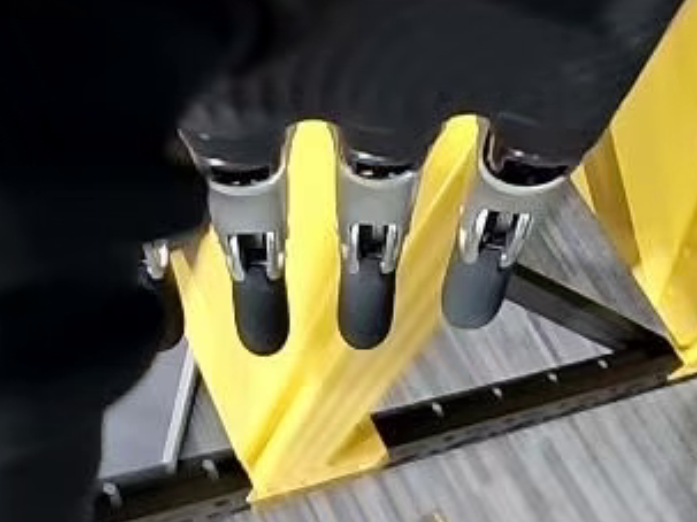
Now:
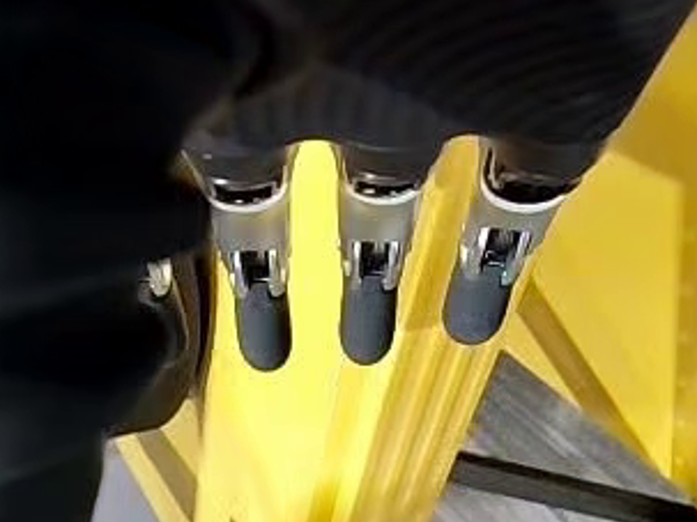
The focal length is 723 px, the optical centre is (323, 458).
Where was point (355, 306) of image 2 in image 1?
moved
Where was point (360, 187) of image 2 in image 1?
moved
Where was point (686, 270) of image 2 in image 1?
out of view
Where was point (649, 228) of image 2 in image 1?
out of view
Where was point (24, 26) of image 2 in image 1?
on the gripper
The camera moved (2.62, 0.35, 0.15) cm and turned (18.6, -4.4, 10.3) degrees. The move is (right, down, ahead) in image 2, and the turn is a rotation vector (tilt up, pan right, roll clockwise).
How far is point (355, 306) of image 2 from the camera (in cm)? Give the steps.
In image 1: it moved, so can't triangulate
Depth by eye ≈ 17.2 cm
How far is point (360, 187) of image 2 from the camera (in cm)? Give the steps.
In image 1: it moved, so can't triangulate
Depth by eye ≈ 14.1 cm
